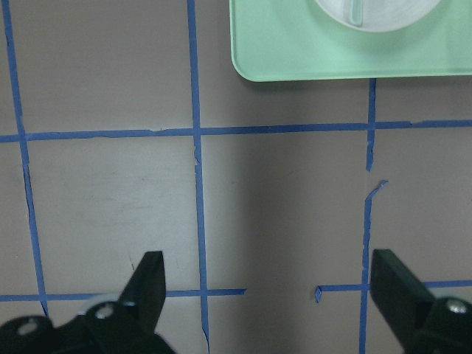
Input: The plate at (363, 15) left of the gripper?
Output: No
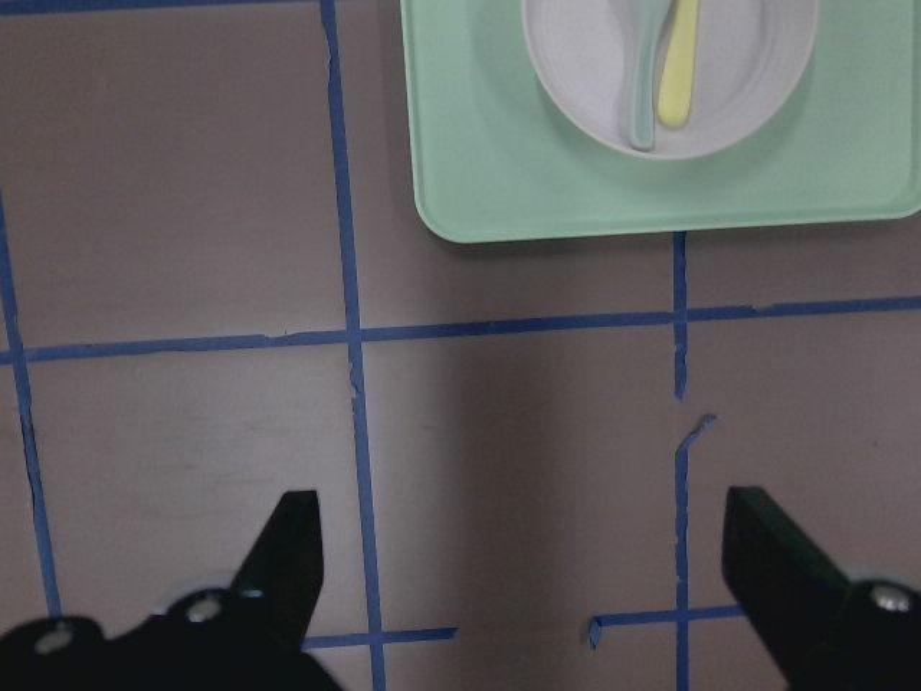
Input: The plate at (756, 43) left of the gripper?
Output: No
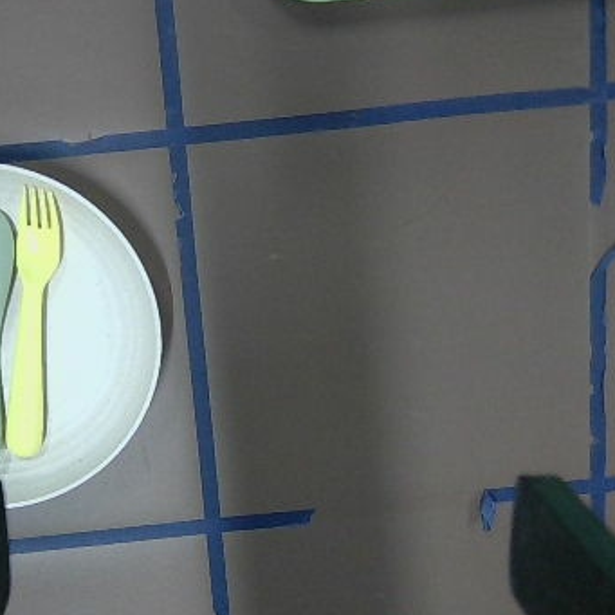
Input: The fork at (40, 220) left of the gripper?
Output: Yes
